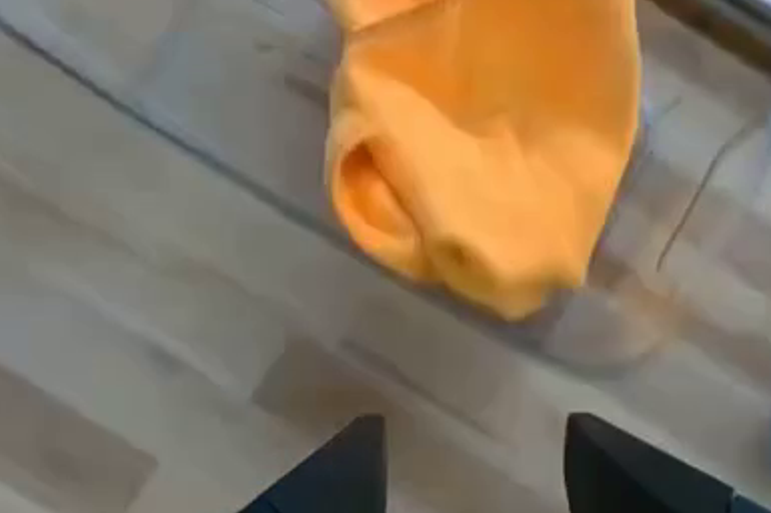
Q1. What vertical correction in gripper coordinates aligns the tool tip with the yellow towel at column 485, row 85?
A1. 5.6 centimeters up

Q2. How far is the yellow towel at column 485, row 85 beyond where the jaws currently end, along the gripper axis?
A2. 17.4 centimeters

